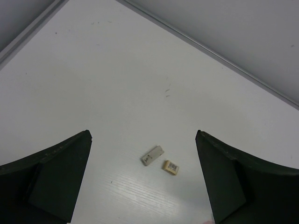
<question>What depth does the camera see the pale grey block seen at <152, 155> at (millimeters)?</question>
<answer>416 mm.</answer>
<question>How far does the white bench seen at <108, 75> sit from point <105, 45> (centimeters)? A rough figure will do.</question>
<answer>9 cm.</answer>
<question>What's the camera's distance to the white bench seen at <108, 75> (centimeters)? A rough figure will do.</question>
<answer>46 cm.</answer>
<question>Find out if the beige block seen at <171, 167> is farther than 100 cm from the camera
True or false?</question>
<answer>False.</answer>
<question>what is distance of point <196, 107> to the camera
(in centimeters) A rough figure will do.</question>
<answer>52 cm.</answer>
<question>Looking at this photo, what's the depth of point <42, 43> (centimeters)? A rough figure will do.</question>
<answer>43 cm.</answer>
